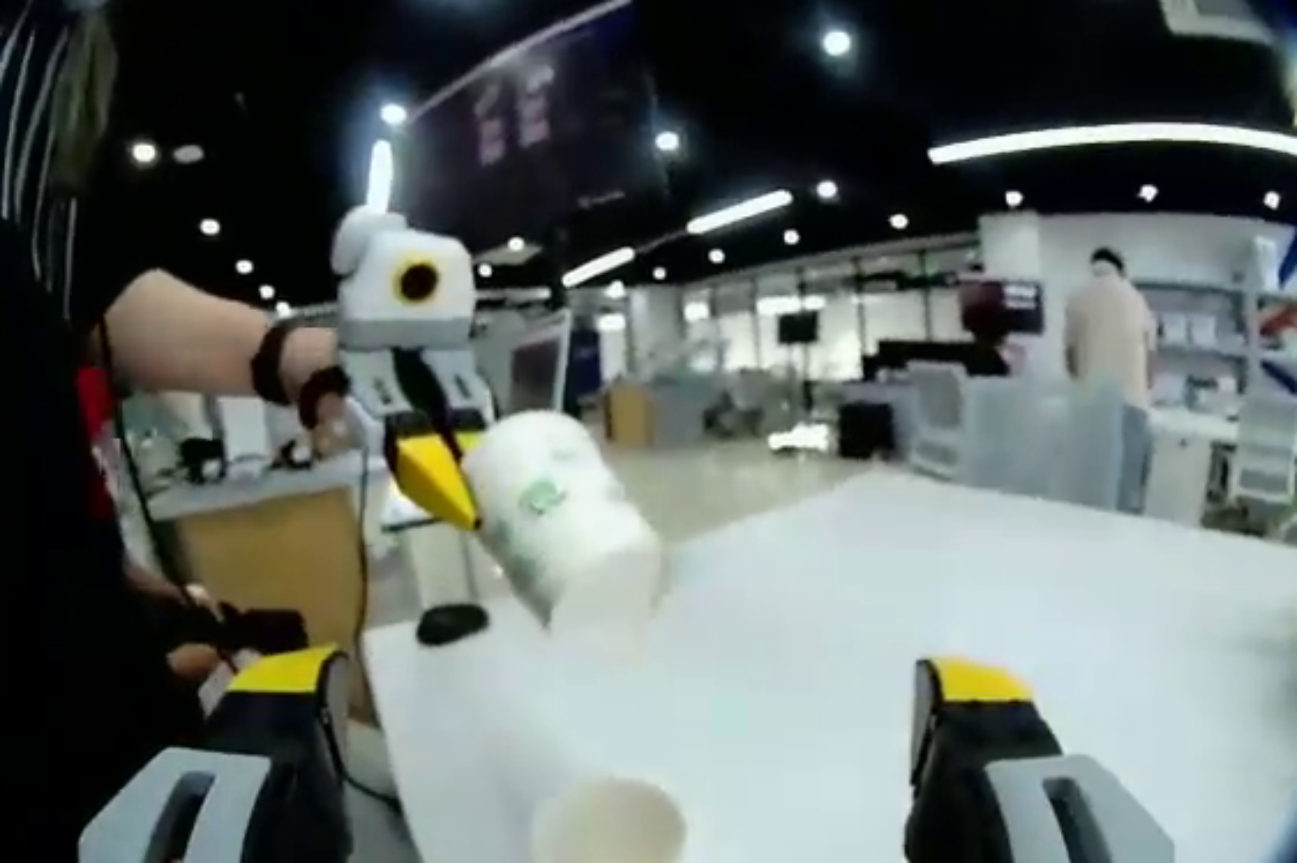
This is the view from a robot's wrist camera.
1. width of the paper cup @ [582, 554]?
Roughly 5.5 cm
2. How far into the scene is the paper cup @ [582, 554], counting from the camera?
Roughly 16.1 cm
